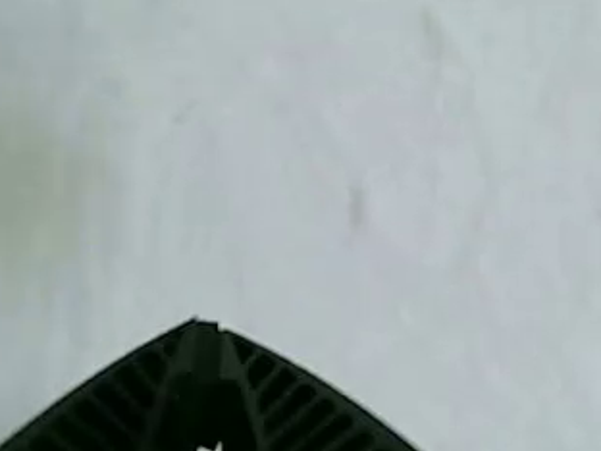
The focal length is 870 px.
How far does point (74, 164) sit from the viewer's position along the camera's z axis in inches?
7.41

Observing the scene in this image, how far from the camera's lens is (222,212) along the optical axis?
0.19 metres

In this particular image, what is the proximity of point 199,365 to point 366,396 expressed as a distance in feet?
0.25

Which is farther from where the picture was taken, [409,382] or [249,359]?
[409,382]

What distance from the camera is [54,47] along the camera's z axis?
18.7 cm

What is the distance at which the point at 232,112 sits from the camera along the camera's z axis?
0.612 ft

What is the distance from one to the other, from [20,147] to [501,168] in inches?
4.09

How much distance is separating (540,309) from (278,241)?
0.06m

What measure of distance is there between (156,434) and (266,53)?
0.10 metres

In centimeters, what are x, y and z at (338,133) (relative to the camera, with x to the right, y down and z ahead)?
(0.8, -2.0, 18.6)

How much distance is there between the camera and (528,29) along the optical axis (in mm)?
183

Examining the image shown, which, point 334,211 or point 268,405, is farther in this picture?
point 334,211

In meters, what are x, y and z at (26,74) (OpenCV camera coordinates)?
(-0.060, -0.033, 0.188)

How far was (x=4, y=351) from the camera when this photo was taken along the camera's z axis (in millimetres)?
190

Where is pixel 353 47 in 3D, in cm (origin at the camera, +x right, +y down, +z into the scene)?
(1.1, -3.8, 18.5)

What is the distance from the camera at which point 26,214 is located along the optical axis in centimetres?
18.9

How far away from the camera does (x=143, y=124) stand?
0.19 meters

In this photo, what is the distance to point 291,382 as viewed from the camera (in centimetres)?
11.7

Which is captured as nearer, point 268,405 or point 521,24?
point 268,405

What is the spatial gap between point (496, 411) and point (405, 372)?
0.02m
